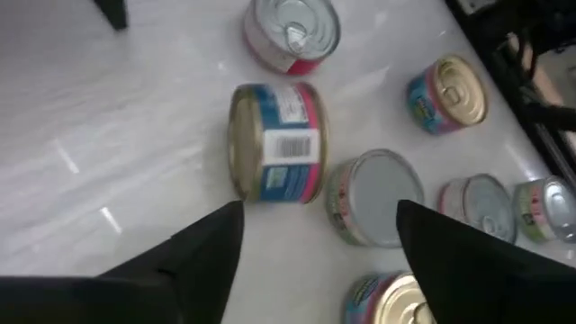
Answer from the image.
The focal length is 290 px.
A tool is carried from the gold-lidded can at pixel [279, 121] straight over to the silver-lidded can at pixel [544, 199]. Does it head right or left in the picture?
right
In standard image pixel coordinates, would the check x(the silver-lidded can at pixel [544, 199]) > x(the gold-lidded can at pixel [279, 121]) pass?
yes
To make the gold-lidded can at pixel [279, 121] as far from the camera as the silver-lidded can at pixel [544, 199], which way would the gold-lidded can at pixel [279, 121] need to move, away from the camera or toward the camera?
away from the camera
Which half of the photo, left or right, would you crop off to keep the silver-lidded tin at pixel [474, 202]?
left
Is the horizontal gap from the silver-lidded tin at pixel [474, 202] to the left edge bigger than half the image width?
yes
